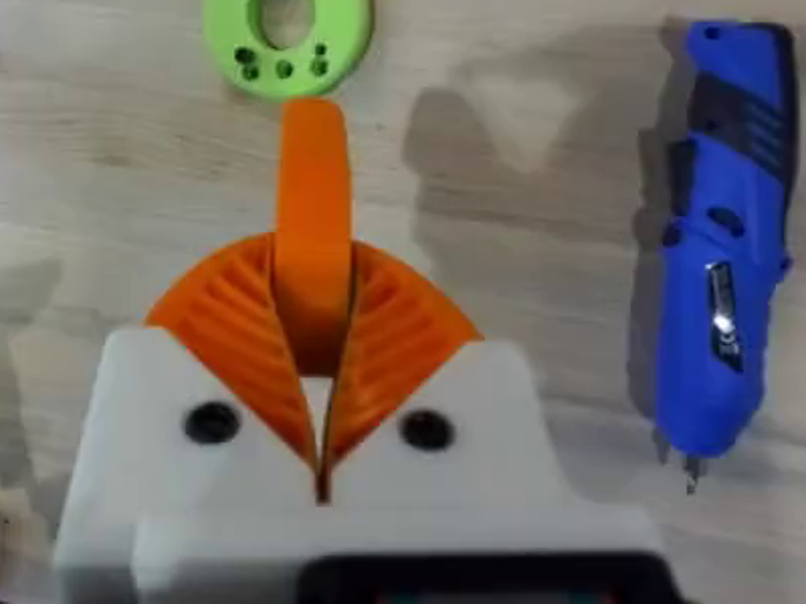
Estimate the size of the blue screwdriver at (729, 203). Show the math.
True size ≈ 20.0 cm
Edges: (713, 457), (742, 23)
Apparent size = √((742 - 713)² + (457 - 23)²) = 435 px
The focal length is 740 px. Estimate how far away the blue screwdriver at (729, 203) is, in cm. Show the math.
Depth = focal length × true size / apparent size = 740 × 20.0 / 435 = 34.0 cm
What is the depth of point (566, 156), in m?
0.380
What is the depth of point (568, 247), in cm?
38.7
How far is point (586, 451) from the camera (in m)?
0.400
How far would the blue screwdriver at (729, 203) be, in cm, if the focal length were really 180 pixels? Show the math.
Depth = focal length × true size / apparent size = 180 × 20.0 / 435 = 8.3 cm
